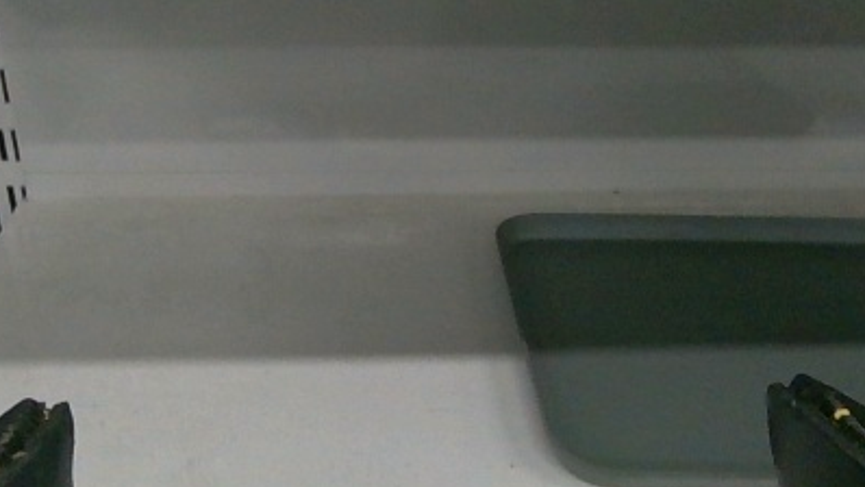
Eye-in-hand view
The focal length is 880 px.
Straight-line distance, gripper fingertips to the glossy white shelf board @ (290,377)? Measure in cm.
Approximately 39.3 centimetres.
